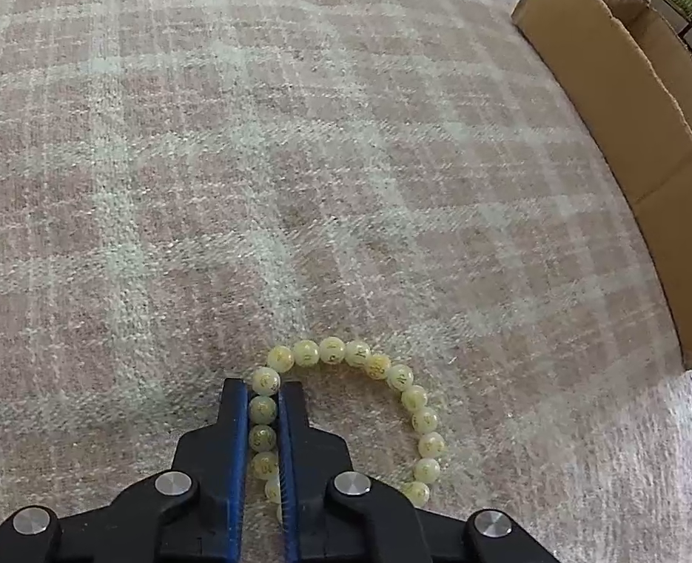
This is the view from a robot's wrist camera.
Question: Distance from camera to point (448, 472): does it exceed 60 mm?
Answer: Yes

Question: depth from camera for point (394, 201)
Answer: Looks like 159 mm.

Question: Need depth of point (568, 50) from the camera.
Answer: Roughly 230 mm from the viewpoint.

Question: Depth estimate for point (592, 404), please.
Answer: Looks like 166 mm.

Question: From the camera, how far is point (602, 433)?
Answer: It's 164 mm away.

